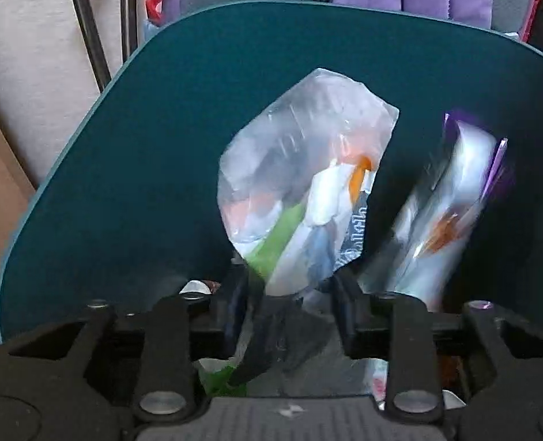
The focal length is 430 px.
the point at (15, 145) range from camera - 0.605m
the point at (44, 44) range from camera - 0.469m
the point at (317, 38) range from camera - 0.217m
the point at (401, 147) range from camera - 0.261m
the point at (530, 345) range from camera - 0.077m
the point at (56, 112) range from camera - 0.562m
